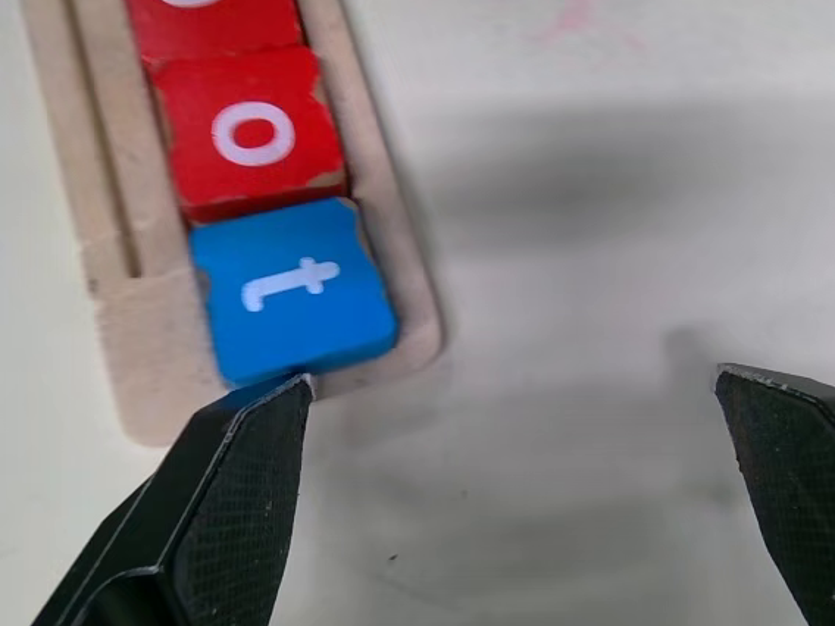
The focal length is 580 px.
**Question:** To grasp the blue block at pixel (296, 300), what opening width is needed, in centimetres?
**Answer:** Roughly 3.1 centimetres.

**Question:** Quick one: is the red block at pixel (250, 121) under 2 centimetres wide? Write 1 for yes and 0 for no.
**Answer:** 0

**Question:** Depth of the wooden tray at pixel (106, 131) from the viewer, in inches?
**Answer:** Roughly 4.7 inches.

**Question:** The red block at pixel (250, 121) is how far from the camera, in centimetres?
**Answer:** Roughly 11.6 centimetres.

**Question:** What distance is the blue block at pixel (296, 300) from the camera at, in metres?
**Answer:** Roughly 0.107 metres.

